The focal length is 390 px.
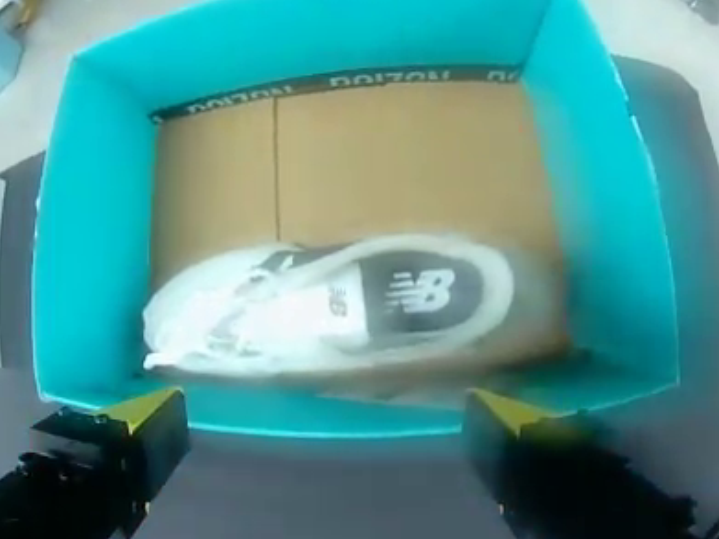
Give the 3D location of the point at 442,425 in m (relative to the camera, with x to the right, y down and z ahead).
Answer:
(0.040, 0.074, 0.172)

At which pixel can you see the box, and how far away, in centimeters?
[92, 251], 26.5 centimeters

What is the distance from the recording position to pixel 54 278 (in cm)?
21.9

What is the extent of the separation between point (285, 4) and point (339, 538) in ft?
1.515

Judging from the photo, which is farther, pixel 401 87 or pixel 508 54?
pixel 401 87

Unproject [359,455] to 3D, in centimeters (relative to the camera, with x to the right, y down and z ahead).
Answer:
(0.2, 16.6, 32.0)

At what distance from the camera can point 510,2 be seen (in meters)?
0.232

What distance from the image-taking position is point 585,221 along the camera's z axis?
262 mm

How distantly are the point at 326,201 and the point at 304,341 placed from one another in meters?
0.148

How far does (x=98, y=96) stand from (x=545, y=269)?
0.423 metres

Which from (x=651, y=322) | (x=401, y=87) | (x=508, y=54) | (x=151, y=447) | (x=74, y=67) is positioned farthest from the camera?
(x=401, y=87)

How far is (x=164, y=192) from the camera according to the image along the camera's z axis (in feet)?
1.169

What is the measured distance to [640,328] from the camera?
19.5cm

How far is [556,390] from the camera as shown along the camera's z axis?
0.678 ft

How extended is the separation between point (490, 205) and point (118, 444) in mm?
323

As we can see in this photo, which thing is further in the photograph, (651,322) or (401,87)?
(401,87)

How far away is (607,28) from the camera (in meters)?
1.096

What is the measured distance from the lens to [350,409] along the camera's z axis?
0.695 ft
